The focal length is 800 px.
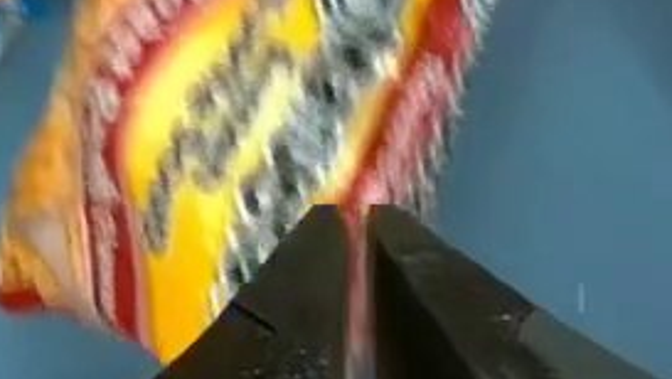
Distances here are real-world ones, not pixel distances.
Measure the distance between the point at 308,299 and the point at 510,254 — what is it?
0.405ft

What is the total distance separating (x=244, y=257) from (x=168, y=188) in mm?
23

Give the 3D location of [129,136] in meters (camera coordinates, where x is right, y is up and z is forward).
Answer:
(-0.046, 0.012, 0.174)

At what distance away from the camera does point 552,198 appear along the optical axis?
19.1cm

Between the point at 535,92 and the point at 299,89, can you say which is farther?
the point at 535,92

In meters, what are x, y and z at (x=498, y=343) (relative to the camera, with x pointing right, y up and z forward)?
(0.014, -0.013, 0.070)

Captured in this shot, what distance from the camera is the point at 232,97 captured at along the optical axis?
0.544ft

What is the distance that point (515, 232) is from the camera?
0.193 metres

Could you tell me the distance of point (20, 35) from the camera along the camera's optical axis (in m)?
0.242

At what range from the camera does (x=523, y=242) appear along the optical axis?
0.193 m

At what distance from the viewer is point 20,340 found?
0.240 meters

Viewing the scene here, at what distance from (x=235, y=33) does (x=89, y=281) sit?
6.5 cm

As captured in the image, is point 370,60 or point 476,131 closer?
point 370,60

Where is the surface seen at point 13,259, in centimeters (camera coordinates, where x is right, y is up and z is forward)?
(-7.9, -1.7, 19.5)

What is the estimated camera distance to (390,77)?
0.520 feet

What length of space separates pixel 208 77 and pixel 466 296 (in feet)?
0.338

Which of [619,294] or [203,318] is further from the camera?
[619,294]

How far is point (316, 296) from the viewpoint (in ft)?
0.259

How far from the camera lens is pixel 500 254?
0.638 ft

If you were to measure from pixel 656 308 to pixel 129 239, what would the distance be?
0.116 m

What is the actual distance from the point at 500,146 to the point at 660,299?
4.8 centimetres
